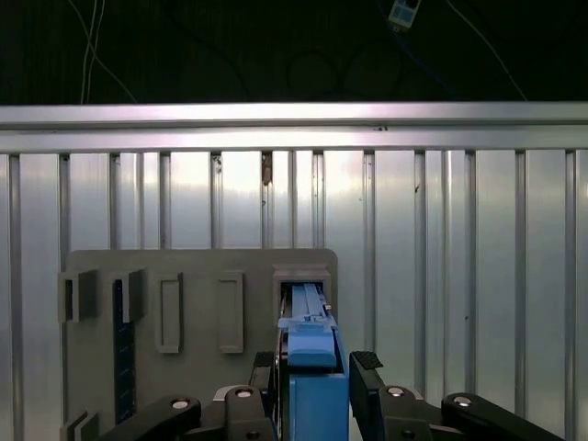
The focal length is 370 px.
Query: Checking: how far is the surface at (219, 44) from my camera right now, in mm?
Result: 1108
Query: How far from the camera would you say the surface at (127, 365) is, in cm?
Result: 26.6
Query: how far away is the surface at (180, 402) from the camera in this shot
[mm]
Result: 106
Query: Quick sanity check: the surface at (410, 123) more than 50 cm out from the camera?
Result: No
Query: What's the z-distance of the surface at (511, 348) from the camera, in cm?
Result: 28.6
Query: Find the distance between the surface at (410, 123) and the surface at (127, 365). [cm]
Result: 28.2
